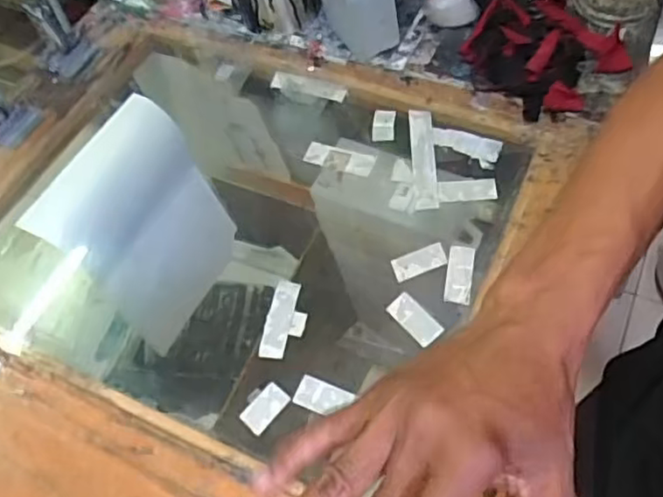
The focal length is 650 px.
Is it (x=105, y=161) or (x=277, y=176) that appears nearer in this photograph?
(x=105, y=161)

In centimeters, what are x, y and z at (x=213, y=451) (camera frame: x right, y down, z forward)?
(-10.0, 17.6, 60.4)

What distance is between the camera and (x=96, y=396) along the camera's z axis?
2.129 feet

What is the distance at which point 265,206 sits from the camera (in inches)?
47.40

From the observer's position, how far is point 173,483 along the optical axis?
597 millimetres

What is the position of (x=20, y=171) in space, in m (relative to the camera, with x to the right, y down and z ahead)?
(-0.377, -0.098, 0.836)

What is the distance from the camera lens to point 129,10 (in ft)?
2.944

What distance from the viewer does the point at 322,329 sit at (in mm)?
1048

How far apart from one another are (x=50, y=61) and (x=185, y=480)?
0.565 m

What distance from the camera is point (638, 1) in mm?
753

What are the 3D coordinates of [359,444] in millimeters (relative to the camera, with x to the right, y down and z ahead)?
(14, 84, 293)

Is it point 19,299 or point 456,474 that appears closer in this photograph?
point 456,474

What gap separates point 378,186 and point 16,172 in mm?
442

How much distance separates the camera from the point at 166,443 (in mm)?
615

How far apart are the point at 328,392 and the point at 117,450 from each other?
19.2 cm

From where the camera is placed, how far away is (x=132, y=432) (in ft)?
2.049

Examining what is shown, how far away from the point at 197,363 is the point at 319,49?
71.4cm

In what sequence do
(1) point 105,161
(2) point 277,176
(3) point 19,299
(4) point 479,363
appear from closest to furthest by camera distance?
(4) point 479,363, (3) point 19,299, (1) point 105,161, (2) point 277,176

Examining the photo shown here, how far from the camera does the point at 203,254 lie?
95.4 cm

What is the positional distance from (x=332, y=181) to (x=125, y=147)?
281 mm

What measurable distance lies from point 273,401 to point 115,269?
14.35 inches

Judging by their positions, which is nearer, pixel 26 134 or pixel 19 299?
pixel 19 299

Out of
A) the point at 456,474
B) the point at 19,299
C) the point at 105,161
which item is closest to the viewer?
the point at 456,474
